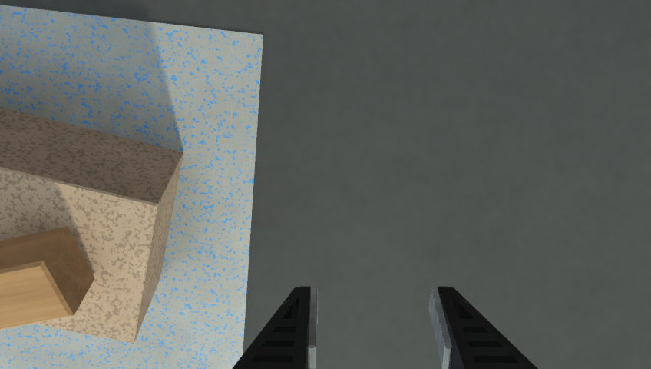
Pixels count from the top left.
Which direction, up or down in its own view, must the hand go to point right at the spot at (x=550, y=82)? Up.
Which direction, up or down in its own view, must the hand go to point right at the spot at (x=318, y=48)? Up.
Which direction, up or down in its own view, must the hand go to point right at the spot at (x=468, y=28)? Up.
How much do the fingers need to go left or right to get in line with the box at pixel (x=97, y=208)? Left: 11.5 cm.
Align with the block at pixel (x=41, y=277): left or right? Left.
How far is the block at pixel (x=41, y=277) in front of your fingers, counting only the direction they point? 4.8 cm.
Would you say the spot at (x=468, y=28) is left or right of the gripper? Right.
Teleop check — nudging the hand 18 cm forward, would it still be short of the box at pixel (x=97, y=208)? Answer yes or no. No.
